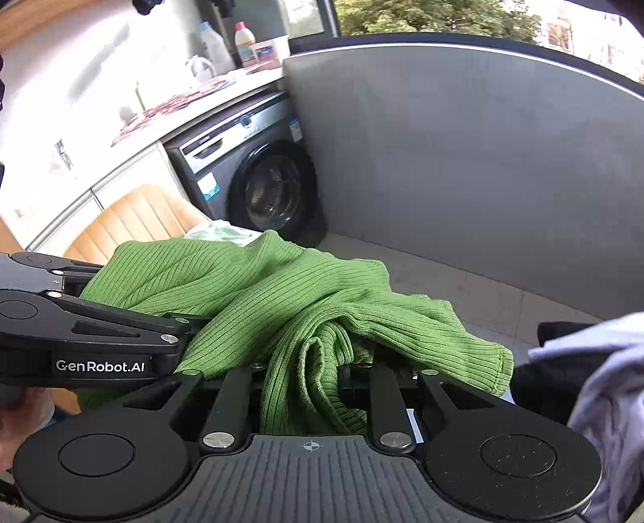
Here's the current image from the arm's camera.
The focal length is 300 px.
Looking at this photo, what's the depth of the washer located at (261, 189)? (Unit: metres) Approximately 1.256 m.
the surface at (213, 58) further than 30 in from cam Yes.
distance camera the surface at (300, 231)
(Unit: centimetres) Approximately 145.2 cm.
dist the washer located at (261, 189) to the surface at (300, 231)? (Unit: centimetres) Approximately 30.2 cm.
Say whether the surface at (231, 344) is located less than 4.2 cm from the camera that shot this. No.
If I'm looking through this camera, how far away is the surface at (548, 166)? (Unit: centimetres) Approximately 71.7 cm.
